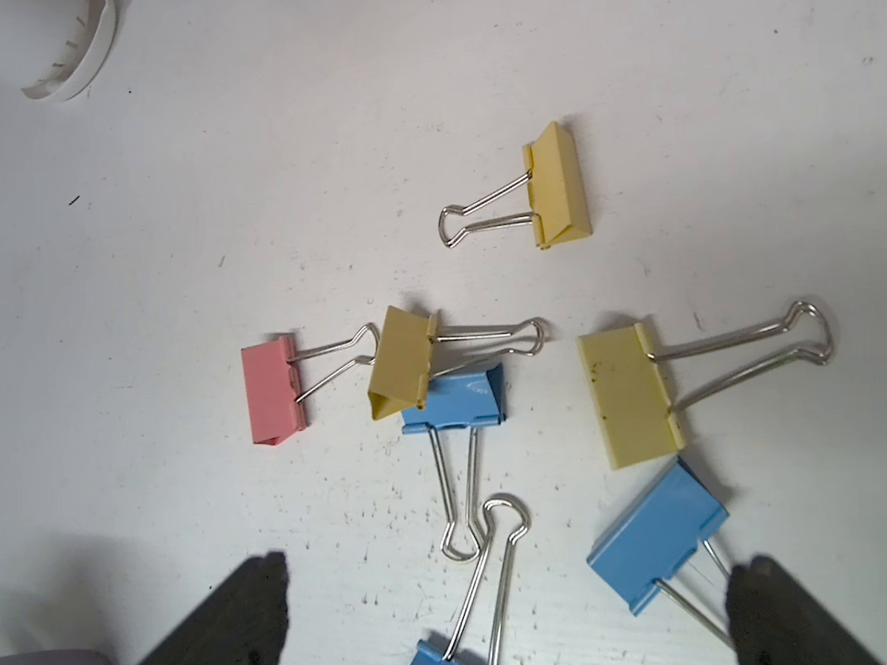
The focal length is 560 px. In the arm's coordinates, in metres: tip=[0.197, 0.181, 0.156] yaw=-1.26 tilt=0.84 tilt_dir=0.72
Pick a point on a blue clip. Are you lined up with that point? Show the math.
Blue clip: at (641, 551)
Going straight down, the gripper lands at: (646, 510)
Error right in the picture ≈ -0.003 m
Error up in the picture ≈ -0.014 m
Picture right, in the arm's axes = (cos(yaw), sin(yaw)) = (cos(-1.26), sin(-1.26)) = (0.306, -0.952)
Picture up, in the arm's axes = (-sin(yaw), cos(yaw)) = (0.952, 0.306)
Move = error right × picture right + error up × picture up = -0.003 × (0.306, -0.952) + (-0.014) × (0.952, 0.306) = (-0.014, -0.001) m
Goal = tip + move = (0.197, 0.181) + (-0.014, -0.001) = (0.183, 0.180) m
Distance to move = √((-0.014)² + (-0.001)²) = 0.014 m
Lined up (within 0.02 m)? 0.014 < 0.02, so yes
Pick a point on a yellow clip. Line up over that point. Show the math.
Yellow clip: at (397, 383)
Going straight down, the gripper lands at: (646, 510)
Error right in the picture ≈ -0.104 m
Error up in the picture ≈ 0.046 m
Picture right, in the arm's axes = (cos(yaw), sin(yaw)) = (cos(-1.26), sin(-1.26)) = (0.306, -0.952)
Picture up, in the arm's axes = (-sin(yaw), cos(yaw)) = (0.952, 0.306)
Move = error right × picture right + error up × picture up = -0.104 × (0.306, -0.952) + 0.046 × (0.952, 0.306) = (0.012, 0.113) m
Goal = tip + move = (0.197, 0.181) + (0.012, 0.113) = (0.209, 0.294) m
Distance to move = √(0.012² + 0.113²) = 0.114 m
Lined up to begin with (within 0.02 m)? 0.114 ≥ 0.02, so no
